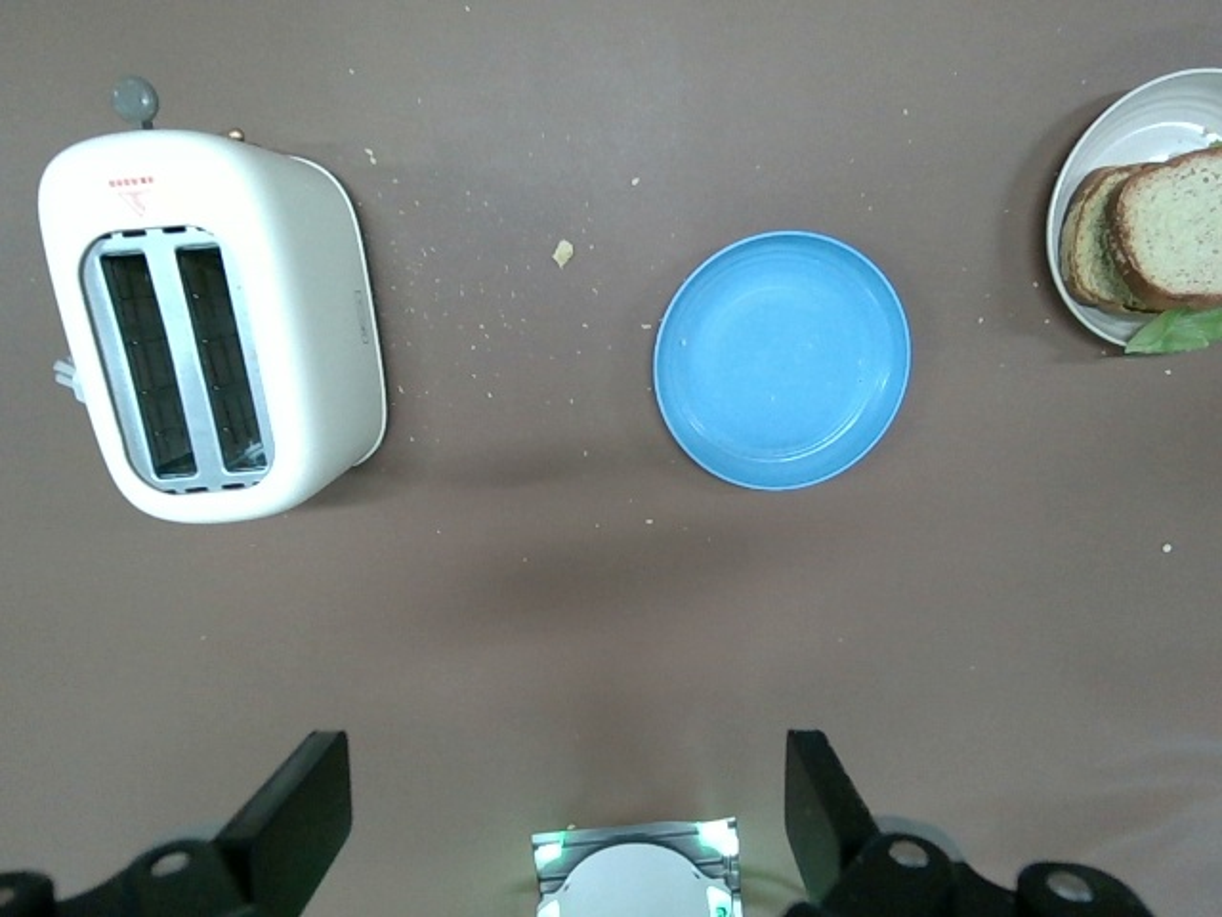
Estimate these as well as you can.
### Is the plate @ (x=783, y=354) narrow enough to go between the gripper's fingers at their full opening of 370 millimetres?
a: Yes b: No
a

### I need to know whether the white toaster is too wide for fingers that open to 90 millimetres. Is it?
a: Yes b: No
a

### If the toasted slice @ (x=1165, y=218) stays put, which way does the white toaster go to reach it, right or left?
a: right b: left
a

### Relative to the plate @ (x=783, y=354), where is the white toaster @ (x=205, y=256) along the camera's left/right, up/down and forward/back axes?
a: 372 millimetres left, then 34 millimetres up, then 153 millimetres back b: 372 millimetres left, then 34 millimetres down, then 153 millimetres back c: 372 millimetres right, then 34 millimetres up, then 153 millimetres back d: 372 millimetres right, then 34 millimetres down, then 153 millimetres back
a

